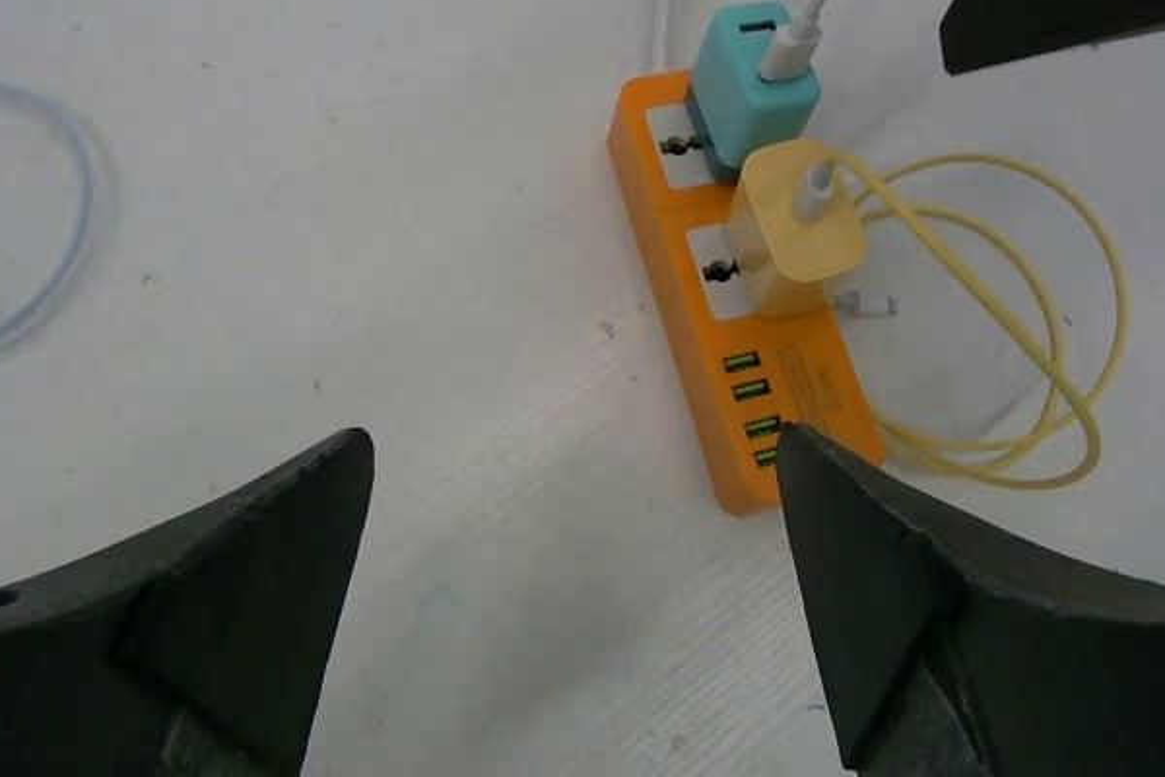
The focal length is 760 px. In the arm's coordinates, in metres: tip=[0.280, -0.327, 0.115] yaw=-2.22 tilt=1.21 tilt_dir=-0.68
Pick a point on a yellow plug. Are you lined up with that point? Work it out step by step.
Yellow plug: at (800, 228)
Where the gripper would land, going straight down: (553, 510)
Gap right in the picture: about 0.064 m
Gap up in the picture: about 0.069 m
Picture right, in the arm's axes = (cos(yaw), sin(yaw)) = (cos(-2.22), sin(-2.22)) = (-0.605, -0.797)
Picture up, in the arm's axes = (-sin(yaw), cos(yaw)) = (0.797, -0.605)
Move = gap right * picture right + gap up * picture up = 0.064 * (-0.605, -0.797) + 0.069 * (0.797, -0.605) = (0.016, -0.093) m
Goal = tip + move = (0.280, -0.327) + (0.016, -0.093) = (0.296, -0.420) m
Length of the move = sqrt(0.016^2 + (-0.093)^2) = 0.094 m
Lined up (within 0.02 m)? 0.094 >= 0.02, so no
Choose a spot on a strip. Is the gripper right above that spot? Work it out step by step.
Strip: at (775, 354)
Where the gripper would land, going straight down: (553, 510)
Gap right in the picture: about 0.069 m
Gap up in the picture: about 0.046 m
Picture right, in the arm's axes = (cos(yaw), sin(yaw)) = (cos(-2.22), sin(-2.22)) = (-0.605, -0.797)
Picture up, in the arm's axes = (-sin(yaw), cos(yaw)) = (0.797, -0.605)
Move = gap right * picture right + gap up * picture up = 0.069 * (-0.605, -0.797) + 0.046 * (0.797, -0.605) = (-0.005, -0.083) m
Goal = tip + move = (0.280, -0.327) + (-0.005, -0.083) = (0.275, -0.410) m
Length of the move = sqrt((-0.005)^2 + (-0.083)^2) = 0.083 m
Lined up (within 0.02 m)? 0.083 >= 0.02, so no
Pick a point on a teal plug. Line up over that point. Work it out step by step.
Teal plug: at (754, 74)
Where the gripper would land, going straight down: (553, 510)
Gap right in the picture: about 0.053 m
Gap up in the picture: about 0.119 m
Picture right, in the arm's axes = (cos(yaw), sin(yaw)) = (cos(-2.22), sin(-2.22)) = (-0.605, -0.797)
Picture up, in the arm's axes = (-sin(yaw), cos(yaw)) = (0.797, -0.605)
Move = gap right * picture right + gap up * picture up = 0.053 * (-0.605, -0.797) + 0.119 * (0.797, -0.605) = (0.063, -0.114) m
Goal = tip + move = (0.280, -0.327) + (0.063, -0.114) = (0.343, -0.441) m
Length of the move = sqrt(0.063^2 + (-0.114)^2) = 0.130 m
Lined up before moving (within 0.02 m)? 0.130 >= 0.02, so no
